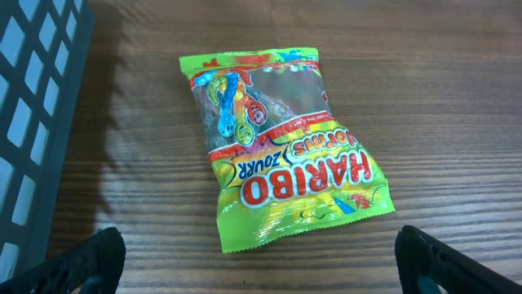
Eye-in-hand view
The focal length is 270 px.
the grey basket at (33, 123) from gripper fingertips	17.2 cm.
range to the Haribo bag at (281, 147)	20.2 cm.
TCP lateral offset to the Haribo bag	Right 1.6 cm.
